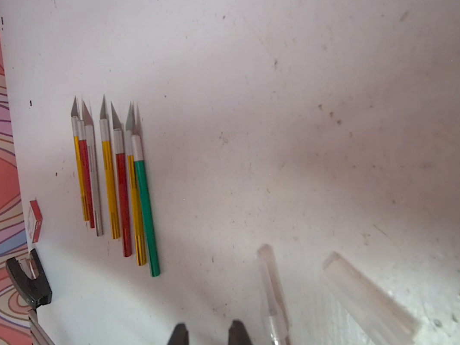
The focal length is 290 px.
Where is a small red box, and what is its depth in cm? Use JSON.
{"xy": [36, 219], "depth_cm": 48.9}
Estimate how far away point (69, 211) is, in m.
0.398
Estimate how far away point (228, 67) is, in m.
0.176
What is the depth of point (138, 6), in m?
0.235
